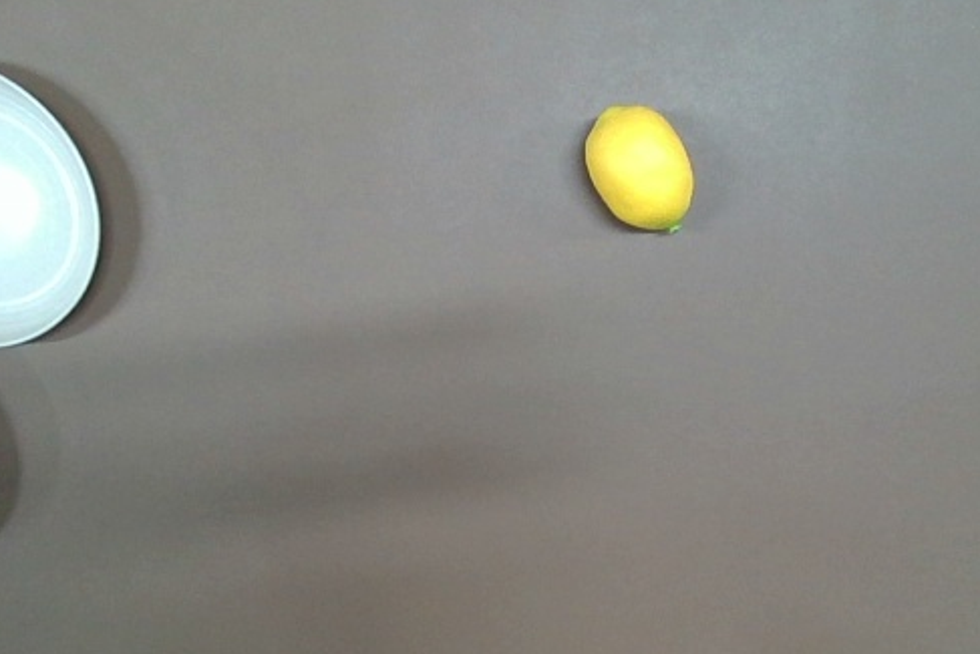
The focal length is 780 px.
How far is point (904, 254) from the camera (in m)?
0.56
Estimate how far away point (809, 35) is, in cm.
52.4
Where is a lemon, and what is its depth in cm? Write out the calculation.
Pixel: (638, 161)
Opposite edges: (639, 105), (639, 226)
Size in the image = 226 - 105 = 121 px
Physical size ≈ 7.7 cm
Distance from the camera = focal length * physical size / size in the image = 780 * 7.7 / 121 = 49.6 cm
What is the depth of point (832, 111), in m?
0.54
